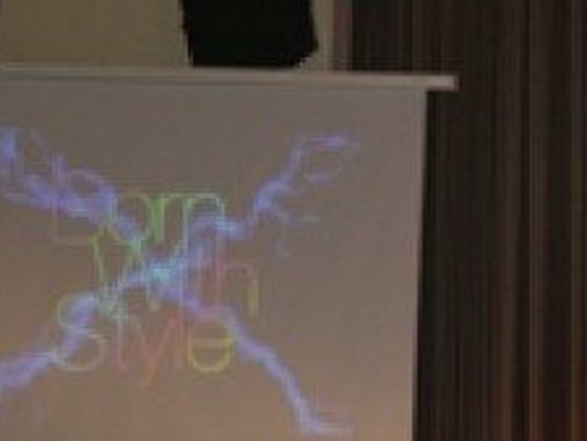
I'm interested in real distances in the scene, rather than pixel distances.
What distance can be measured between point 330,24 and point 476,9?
0.65 metres

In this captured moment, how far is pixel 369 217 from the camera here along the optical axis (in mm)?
9631

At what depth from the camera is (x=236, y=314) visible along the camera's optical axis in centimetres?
969

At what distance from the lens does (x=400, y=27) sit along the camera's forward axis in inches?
415

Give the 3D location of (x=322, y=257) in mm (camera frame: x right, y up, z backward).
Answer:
(116, -147, -9663)

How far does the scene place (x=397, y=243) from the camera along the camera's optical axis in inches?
379

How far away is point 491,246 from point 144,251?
1486 mm

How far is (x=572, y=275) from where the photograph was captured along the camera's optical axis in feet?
32.6

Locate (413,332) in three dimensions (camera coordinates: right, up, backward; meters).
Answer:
(0.48, -0.45, -9.54)

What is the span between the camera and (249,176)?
9803 millimetres

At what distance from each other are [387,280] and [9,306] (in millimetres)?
1561

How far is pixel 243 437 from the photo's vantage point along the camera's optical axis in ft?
31.5

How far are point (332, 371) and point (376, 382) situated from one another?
187mm

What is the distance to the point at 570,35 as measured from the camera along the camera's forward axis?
10179 mm

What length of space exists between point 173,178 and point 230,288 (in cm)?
53

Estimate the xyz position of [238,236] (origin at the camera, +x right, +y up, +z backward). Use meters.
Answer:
(-0.22, -0.06, -9.76)

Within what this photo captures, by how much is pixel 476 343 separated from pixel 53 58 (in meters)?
2.50

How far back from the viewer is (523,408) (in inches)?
393
